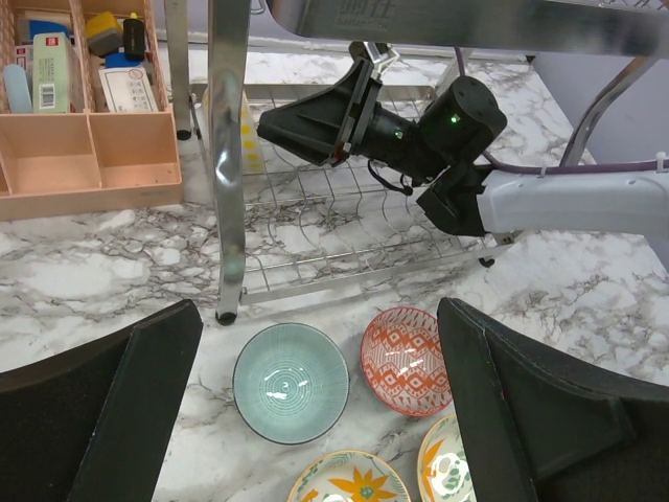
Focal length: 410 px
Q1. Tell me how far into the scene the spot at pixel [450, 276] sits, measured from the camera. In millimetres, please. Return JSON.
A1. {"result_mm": 577}

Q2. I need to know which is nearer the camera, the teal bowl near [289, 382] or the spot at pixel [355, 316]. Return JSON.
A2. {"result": "teal bowl near [289, 382]"}

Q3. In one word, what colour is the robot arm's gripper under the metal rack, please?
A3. Black

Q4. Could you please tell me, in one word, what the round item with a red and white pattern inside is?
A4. Bowl

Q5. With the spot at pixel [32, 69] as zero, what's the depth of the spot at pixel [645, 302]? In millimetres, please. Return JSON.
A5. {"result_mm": 236}

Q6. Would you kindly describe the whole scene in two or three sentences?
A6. A metal rack stands on a white and grey marbled surface, with a robot arm and its black gripper reaching in from the right. In front of the rack are several round dishes, some with patterns, and a compartmented organizer holding small packages sits at the upper left. Dark gripper fingers belonging to the camera's own gripper show at the bottom left and right.

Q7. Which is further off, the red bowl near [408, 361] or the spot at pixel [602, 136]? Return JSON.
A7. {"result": "spot at pixel [602, 136]"}

